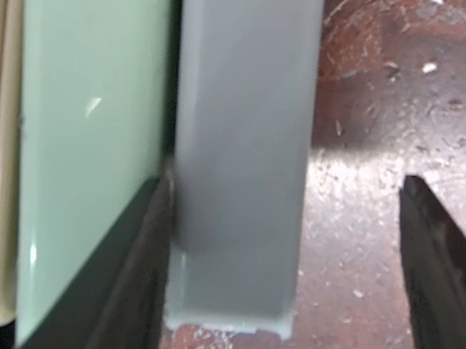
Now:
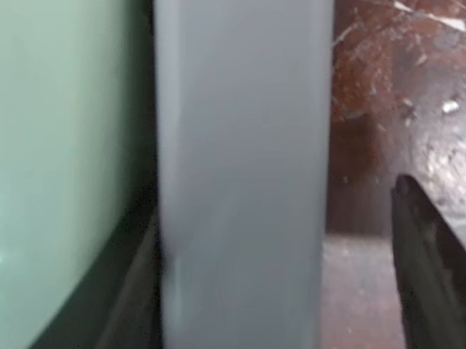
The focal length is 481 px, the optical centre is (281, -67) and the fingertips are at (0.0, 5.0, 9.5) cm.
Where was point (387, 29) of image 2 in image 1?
[377, 1]
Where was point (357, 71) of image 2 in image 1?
[352, 36]
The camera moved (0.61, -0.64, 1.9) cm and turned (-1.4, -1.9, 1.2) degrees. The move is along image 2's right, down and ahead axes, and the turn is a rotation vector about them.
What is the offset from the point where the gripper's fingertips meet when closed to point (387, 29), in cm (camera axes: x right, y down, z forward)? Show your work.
Same point in image 1: (377, 1)
Lens distortion: small
Corrected for the turn = (377, 1) rotated by (1.4, 1.9, -1.2) degrees = (395, -13)
Shift in y = -13 - 29 = -42 px
Pixels from centre = -13 - (-67) = 54 px
Depth = (focal length * move down - pixels from centre * move ahead) / shift = (481 * (-0.64) - 54 * 1.9) / (-42) = (-307.84 - 102.6) / (-42) = -410.44 / (-42) = 9.8 cm
Right of the camera ~ 2.2 cm
Down from the camera ~ 1.8 cm
Offset = (right, down, depth) - fingertips = (2.2, 1.8, 9.8) - (0.0, 5.0, 9.5) = (2.2, -3.2, 0.3) cm
Would the fingertips close on that exact spot? no
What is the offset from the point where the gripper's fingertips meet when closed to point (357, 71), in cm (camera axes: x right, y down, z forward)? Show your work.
Same point in image 1: (352, 36)
Lens distortion: small
Corrected for the turn = (352, 36) rotated by (1.4, 1.9, -1.2) degrees = (370, 23)
Shift in y = 23 - 71 = -48 px
Pixels from centre = 23 - (-67) = 90 px
Depth = (focal length * move down - pixels from centre * move ahead) / shift = (481 * (-0.64) - 90 * 1.9) / (-48) = (-307.84 - 171) / (-48) = -478.84 / (-48) = 10.0 cm
Right of the camera ~ 1.6 cm
Down from the camera ~ 2.7 cm
Offset = (right, down, depth) - fingertips = (1.6, 2.7, 10.0) - (0.0, 5.0, 9.5) = (1.6, -2.3, 0.5) cm
Would the fingertips close on that exact spot? no
